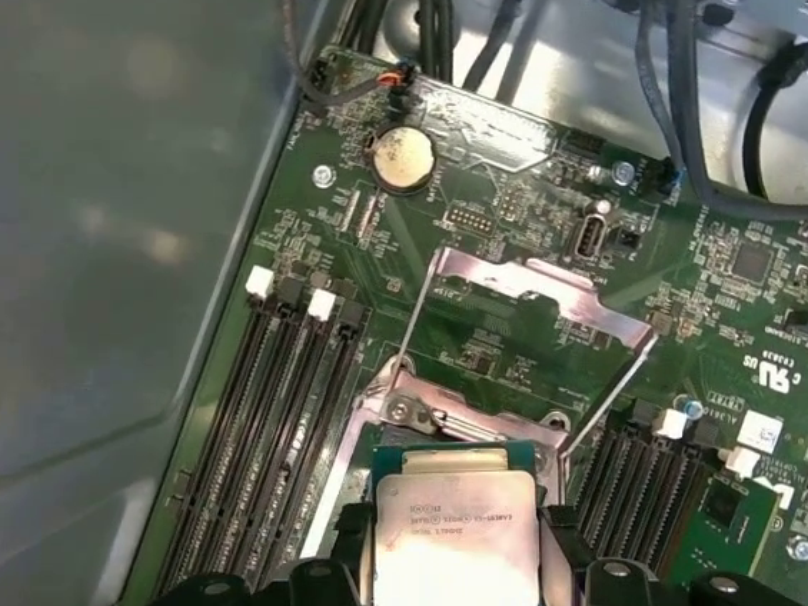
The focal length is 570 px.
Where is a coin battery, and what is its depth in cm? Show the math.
Pixel: (401, 160)
Endpoints: (398, 127), (408, 187)
Span in the image = √((408 − 398)² + (187 − 127)²) = 61 px
True span ≈ 2.1 cm
Distance from the camera = focal length × true span / span in the image = 570 × 2.1 / 61 = 19.6 cm
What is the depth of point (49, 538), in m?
0.140
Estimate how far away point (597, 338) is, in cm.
19.3
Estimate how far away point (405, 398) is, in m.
0.186
